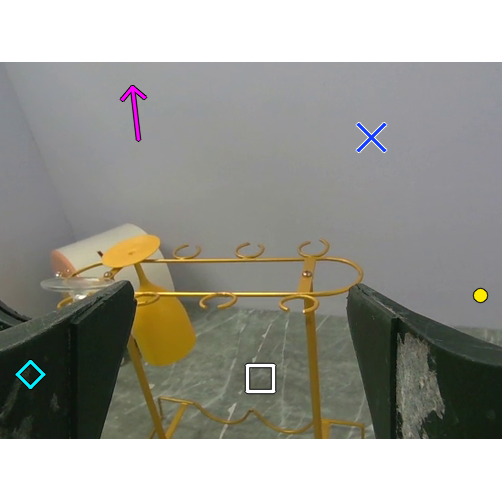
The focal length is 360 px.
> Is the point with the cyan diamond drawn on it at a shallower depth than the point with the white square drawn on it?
Yes
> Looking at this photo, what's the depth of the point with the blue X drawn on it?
608 millimetres
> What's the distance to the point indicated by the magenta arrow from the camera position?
707 millimetres
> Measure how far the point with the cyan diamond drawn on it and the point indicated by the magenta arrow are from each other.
741 millimetres
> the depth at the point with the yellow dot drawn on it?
682 millimetres
